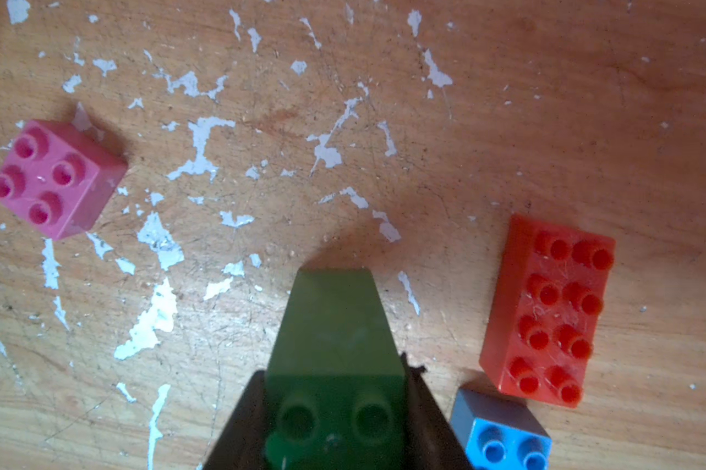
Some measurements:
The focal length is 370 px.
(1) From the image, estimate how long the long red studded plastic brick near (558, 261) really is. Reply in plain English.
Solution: I'd put the long red studded plastic brick near (558, 261) at 61 millimeters.
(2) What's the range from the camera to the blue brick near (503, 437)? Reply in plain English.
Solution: Its depth is about 140 millimeters.
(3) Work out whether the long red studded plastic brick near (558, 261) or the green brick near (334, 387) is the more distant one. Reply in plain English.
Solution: The more distant is the long red studded plastic brick.
